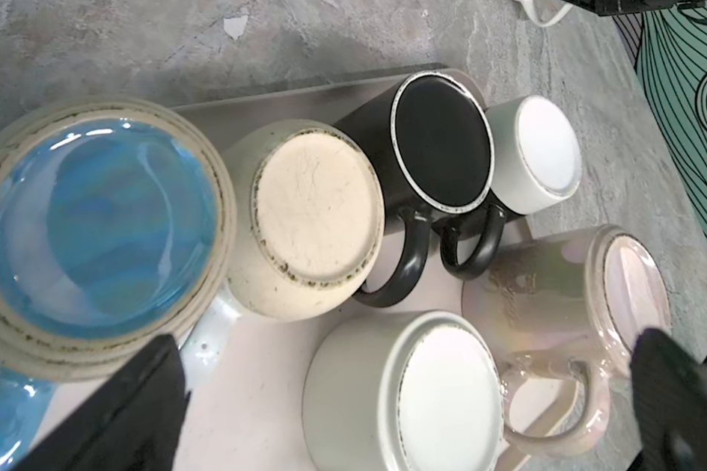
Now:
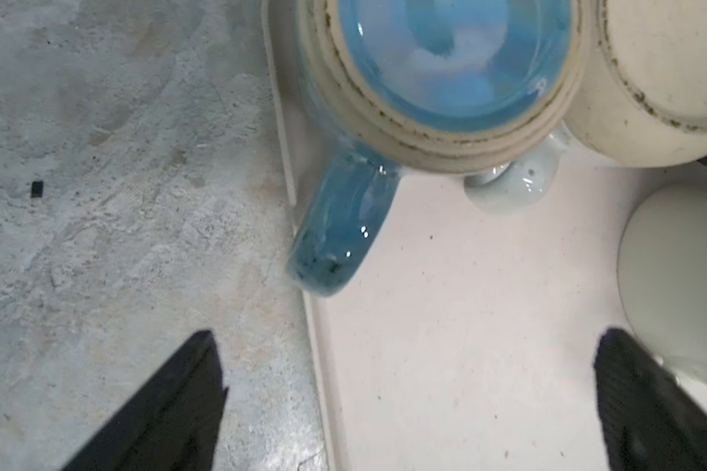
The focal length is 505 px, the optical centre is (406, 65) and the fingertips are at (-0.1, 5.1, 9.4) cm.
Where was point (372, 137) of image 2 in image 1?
[18, 361]
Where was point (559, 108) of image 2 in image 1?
[205, 296]
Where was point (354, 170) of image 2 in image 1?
out of view
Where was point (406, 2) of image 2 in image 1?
[57, 234]
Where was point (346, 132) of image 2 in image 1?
out of view
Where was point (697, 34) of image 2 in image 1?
[329, 209]
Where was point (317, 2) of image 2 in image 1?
out of view
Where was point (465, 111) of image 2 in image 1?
[115, 318]
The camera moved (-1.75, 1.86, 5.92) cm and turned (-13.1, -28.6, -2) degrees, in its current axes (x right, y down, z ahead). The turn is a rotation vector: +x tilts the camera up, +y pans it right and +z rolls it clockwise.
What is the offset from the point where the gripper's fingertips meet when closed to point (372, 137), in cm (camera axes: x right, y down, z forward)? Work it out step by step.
In image 1: (18, 361)
Lens distortion: small, but non-square pixels can throw off triangulation
Estimated depth ≈ 12.7 cm
Right of the camera = (x - centre x) · depth / focal length = (372 - 406) · 12.7 / 505 = -0.9 cm
Down from the camera = (y - centre y) · depth / focal length = (137 - 65) · 12.7 / 505 = 1.8 cm
Offset = (right, down, depth) - fingertips = (-0.9, 1.8, 12.7) - (-0.1, 5.1, 9.4) = (-0.8, -3.3, 3.3) cm
If I closed now, would that point be between the fingertips? no
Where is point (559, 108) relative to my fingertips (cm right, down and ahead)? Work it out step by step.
In image 1: (205, 296)
Lens distortion: small
With the camera's turn undone = (205, 296) rotated by (13.1, 28.6, 2) degrees = (467, 154)
Disparity in x = 467 - 559 = -92 px
Pixels from centre = 467 - 406 = 61 px
Depth = (focal length · move right - pixels from centre · move ahead) / disparity = (505 · (-1.75) - 61 · 5.92) / (-92) = (-883.75 - 361.12) / (-92) = -1244.87 / (-92) = 13.5 cm
Right of the camera = (x - centre x) · depth / focal length = (559 - 406) · 13.5 / 505 = 4.1 cm
Down from the camera = (y - centre y) · depth / focal length = (108 - 65) · 13.5 / 505 = 1.1 cm
Offset = (right, down, depth) - fingertips = (4.1, 1.1, 13.5) - (-0.1, 5.1, 9.4) = (4.2, -4.0, 4.1) cm
If I closed now, would that point be between the fingertips? no
